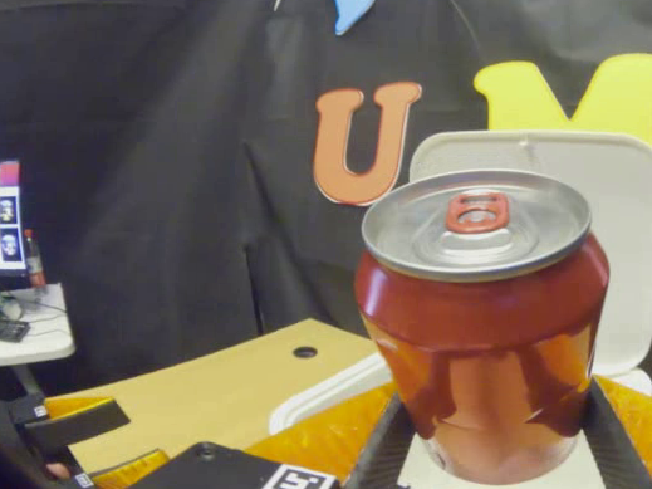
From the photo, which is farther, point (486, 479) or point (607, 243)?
point (607, 243)

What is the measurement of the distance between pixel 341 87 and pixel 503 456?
0.975 m

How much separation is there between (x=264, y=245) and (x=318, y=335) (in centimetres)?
36.2

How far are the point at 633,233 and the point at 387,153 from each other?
67.5 cm

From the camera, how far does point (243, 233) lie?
49.29 inches

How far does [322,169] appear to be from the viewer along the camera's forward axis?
0.995 m

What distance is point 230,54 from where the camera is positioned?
111.1cm

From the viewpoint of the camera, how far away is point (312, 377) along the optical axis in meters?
0.796

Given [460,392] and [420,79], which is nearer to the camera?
[460,392]

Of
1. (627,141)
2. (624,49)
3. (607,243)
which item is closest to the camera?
(627,141)

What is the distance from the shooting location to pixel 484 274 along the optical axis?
0.229ft

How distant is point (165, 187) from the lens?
43.20 inches

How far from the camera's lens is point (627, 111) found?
43.5 centimetres

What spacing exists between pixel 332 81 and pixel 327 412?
3.233 ft

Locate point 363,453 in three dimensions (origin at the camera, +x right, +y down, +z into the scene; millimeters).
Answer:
(3, 63, 96)

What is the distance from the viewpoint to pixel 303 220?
3.518 feet

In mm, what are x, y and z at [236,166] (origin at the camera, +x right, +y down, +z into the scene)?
(-289, -252, 1204)
